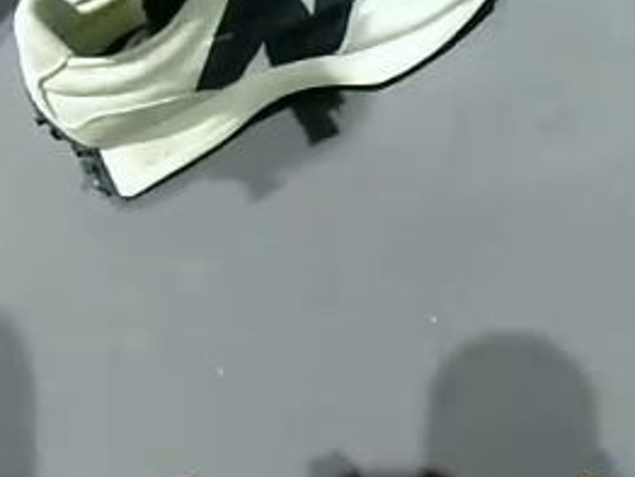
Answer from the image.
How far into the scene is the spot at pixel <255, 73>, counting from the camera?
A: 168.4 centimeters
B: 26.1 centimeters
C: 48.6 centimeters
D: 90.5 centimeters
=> B
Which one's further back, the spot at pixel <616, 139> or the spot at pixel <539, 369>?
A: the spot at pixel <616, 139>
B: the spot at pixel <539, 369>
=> A
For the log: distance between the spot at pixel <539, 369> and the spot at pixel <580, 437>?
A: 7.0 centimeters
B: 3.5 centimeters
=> B
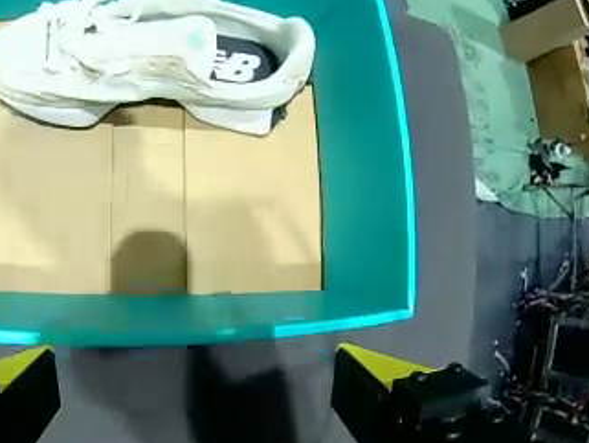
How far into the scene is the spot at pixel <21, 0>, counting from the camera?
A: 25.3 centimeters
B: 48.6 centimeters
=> A
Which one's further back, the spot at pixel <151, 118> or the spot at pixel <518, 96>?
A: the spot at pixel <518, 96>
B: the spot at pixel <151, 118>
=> A
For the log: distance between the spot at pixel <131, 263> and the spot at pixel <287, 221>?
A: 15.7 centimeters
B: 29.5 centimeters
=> A
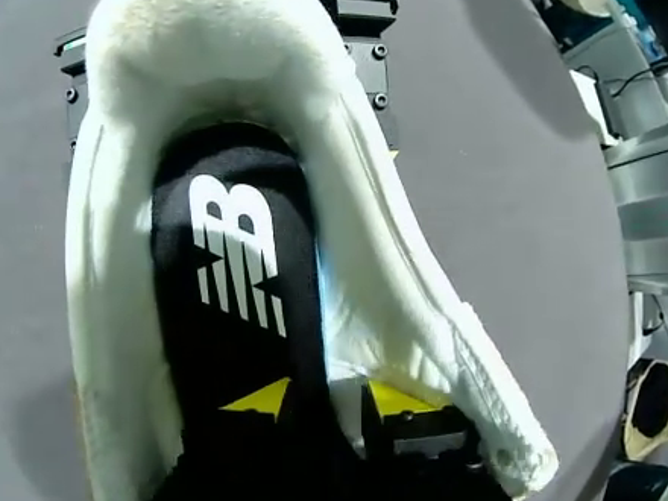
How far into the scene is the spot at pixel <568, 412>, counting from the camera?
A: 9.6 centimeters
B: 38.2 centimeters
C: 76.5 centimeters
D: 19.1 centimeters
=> D
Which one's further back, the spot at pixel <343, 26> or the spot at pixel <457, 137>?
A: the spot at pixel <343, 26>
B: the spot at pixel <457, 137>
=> B
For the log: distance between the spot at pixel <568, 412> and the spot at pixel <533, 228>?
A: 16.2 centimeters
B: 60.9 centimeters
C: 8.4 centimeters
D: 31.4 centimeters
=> A
